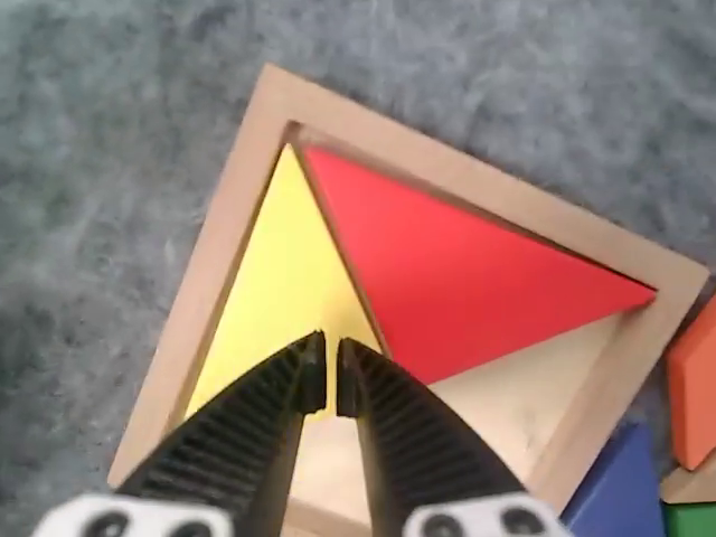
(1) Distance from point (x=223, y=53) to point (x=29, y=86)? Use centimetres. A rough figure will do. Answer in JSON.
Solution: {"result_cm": 5}
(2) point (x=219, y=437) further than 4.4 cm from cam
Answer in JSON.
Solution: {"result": true}
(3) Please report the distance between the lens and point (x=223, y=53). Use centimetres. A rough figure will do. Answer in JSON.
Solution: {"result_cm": 13}
